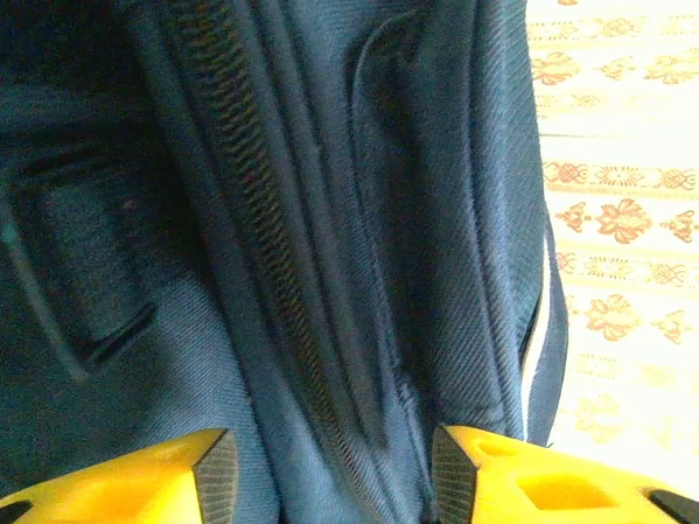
Which direction, right or left, would a camera pan that heads away from the zipper track at (204, 23)?
Answer: right
If you faced the camera, which of your ears, left or right, would be farther from the zipper track at (204, 23)?
Answer: left
